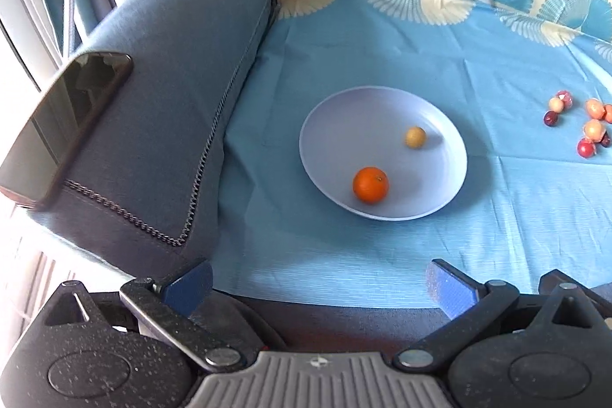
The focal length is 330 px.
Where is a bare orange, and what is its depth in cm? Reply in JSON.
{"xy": [371, 184], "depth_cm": 33.5}
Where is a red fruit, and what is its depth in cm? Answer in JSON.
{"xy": [587, 149], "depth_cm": 38.1}
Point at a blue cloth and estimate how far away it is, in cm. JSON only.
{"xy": [533, 208], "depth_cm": 34.8}
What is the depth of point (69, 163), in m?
0.192
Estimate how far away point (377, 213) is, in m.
0.339
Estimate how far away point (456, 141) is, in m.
0.376
